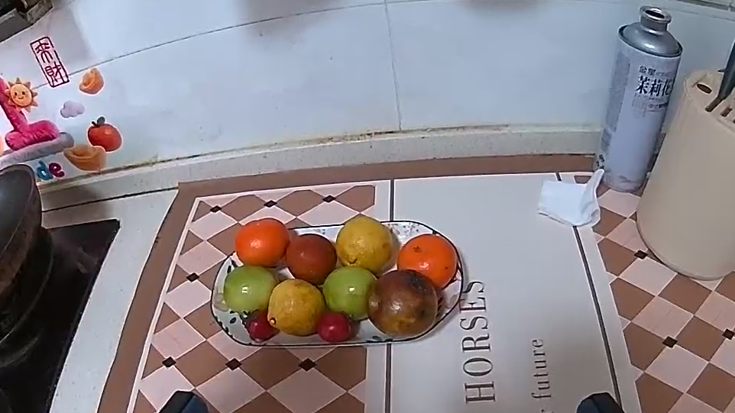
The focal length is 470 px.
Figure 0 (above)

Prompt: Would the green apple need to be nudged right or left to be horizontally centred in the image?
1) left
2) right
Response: 2) right

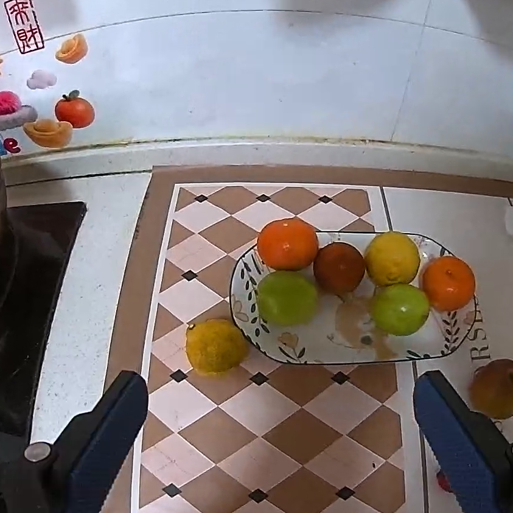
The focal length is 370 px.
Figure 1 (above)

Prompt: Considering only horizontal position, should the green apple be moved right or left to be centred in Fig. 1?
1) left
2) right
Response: 1) left

